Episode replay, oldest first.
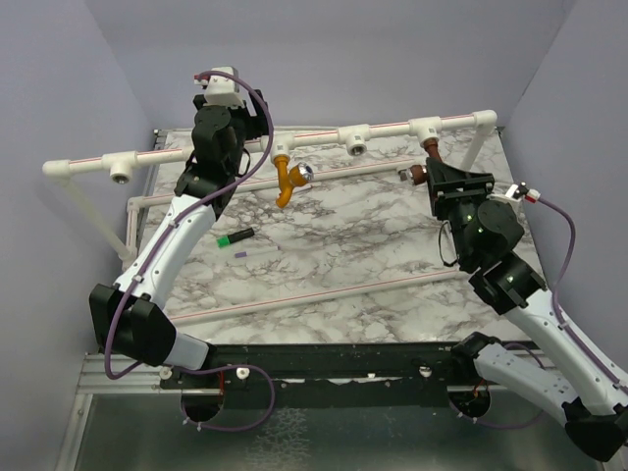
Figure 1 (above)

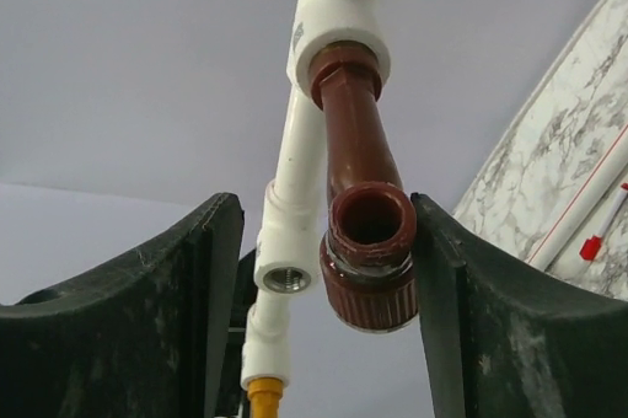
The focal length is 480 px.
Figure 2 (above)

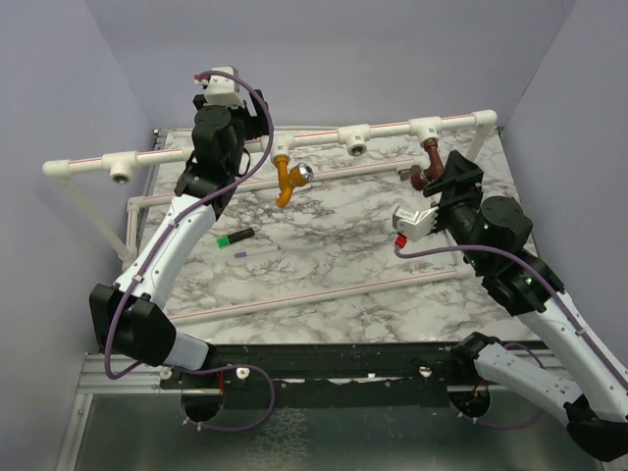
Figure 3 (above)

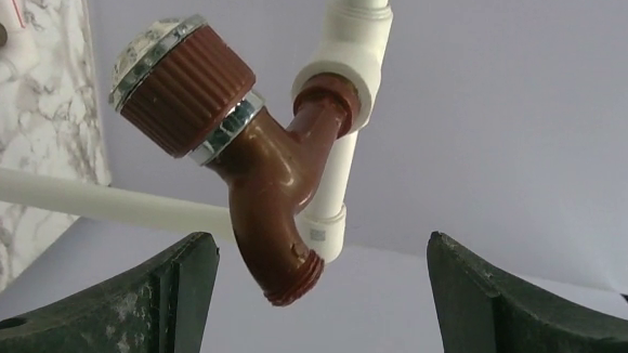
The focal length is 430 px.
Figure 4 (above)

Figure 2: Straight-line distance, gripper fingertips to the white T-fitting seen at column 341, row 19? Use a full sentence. Measured from the fingertips, the white T-fitting seen at column 341, row 19 is 69 mm away.
